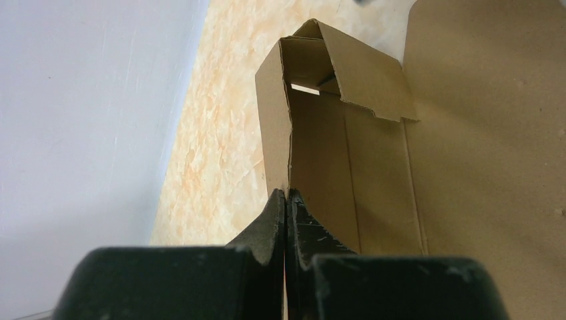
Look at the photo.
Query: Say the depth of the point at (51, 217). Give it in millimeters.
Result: 507 mm
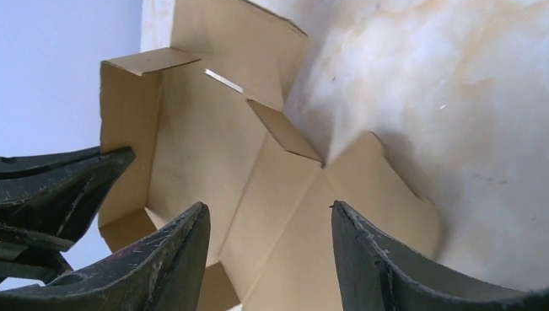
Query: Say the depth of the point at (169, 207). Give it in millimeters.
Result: 335 mm
